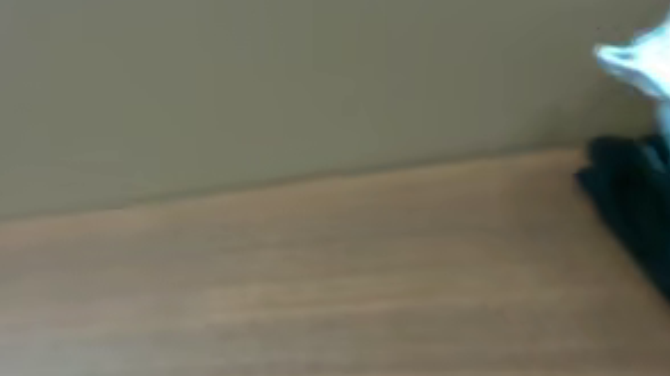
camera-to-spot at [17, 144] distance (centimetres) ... 69.4
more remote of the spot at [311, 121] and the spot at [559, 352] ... spot at [311, 121]
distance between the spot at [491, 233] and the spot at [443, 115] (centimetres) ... 12.1
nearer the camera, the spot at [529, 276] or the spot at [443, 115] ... spot at [529, 276]
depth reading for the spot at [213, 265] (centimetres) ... 58.7
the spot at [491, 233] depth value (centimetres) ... 52.4
